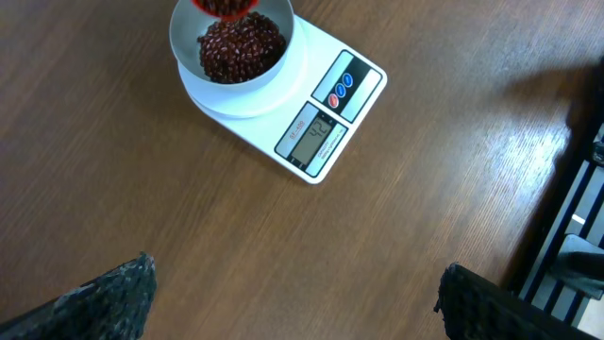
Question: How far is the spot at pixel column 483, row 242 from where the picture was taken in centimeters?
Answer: 32.9 cm

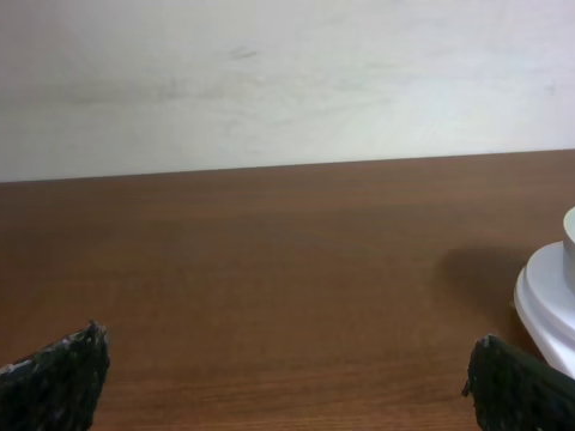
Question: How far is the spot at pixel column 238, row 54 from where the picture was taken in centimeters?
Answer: 54.9 cm

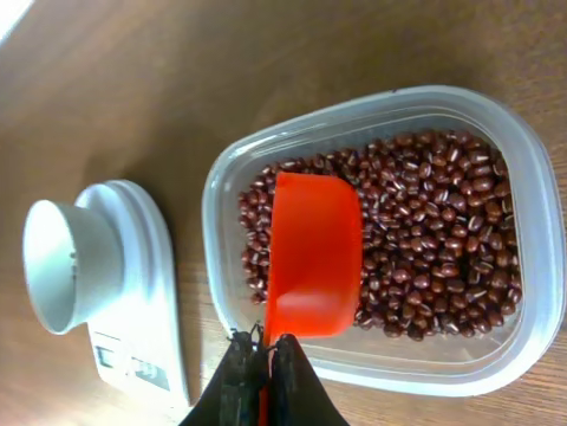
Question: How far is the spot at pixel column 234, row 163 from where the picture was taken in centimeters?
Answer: 20.6 cm

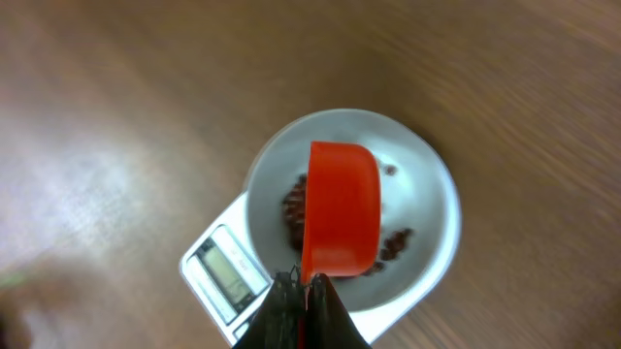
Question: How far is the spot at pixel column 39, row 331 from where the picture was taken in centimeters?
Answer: 32.5 cm

